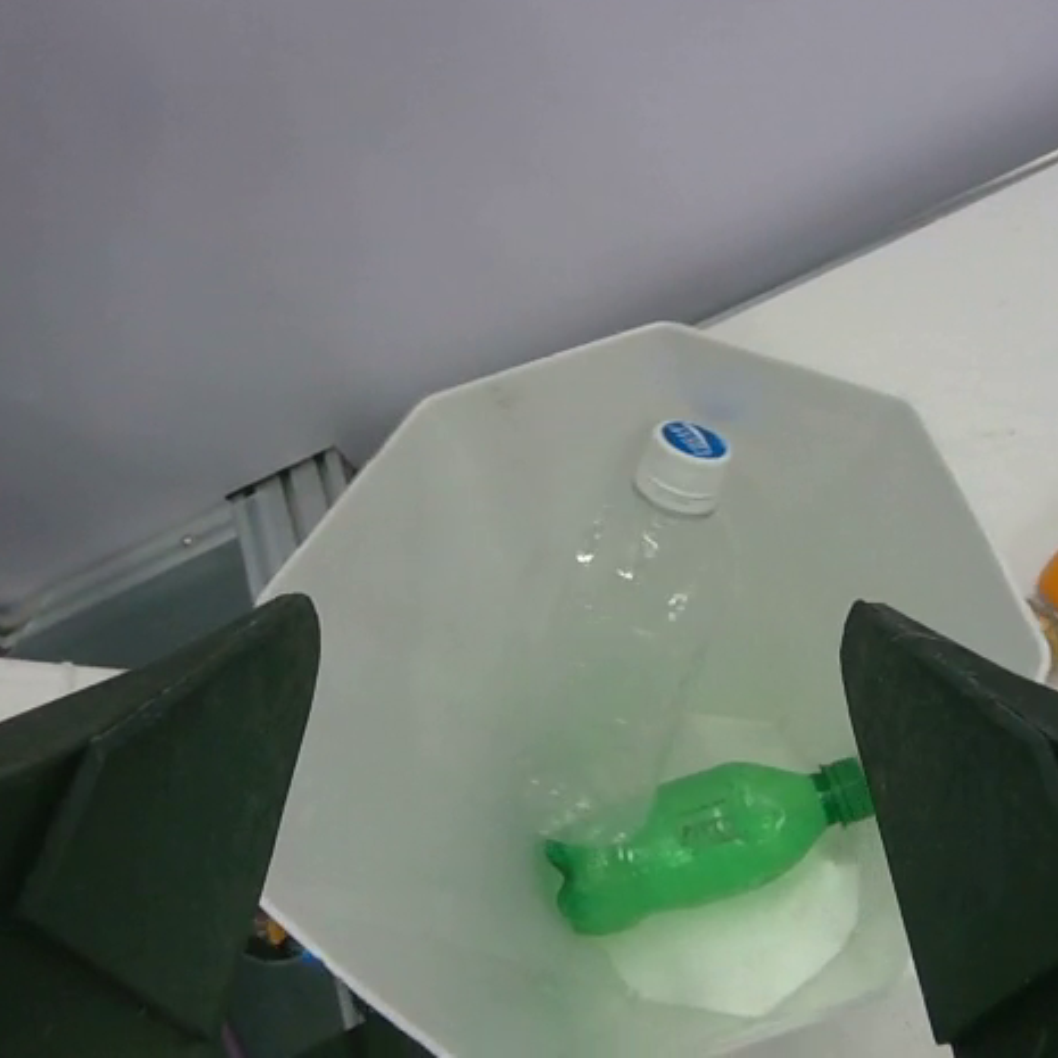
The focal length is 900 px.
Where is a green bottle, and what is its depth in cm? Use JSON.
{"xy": [706, 849], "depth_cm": 41.3}
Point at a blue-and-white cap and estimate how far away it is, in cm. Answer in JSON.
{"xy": [681, 467], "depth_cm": 34.5}
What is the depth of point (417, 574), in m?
0.327
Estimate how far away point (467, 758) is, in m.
0.374
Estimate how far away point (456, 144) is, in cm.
54.0
